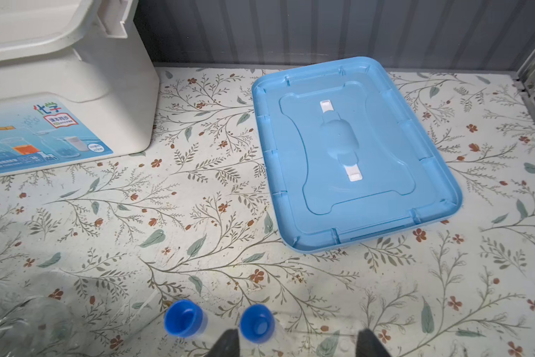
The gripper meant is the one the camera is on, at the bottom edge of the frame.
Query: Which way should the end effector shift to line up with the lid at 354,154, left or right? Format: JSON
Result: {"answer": "right"}
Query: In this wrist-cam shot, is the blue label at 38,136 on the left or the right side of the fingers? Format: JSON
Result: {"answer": "left"}
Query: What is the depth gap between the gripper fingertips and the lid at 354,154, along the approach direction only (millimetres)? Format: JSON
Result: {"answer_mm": 290}
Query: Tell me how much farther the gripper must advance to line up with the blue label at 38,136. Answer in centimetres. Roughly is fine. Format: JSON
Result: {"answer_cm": 27}
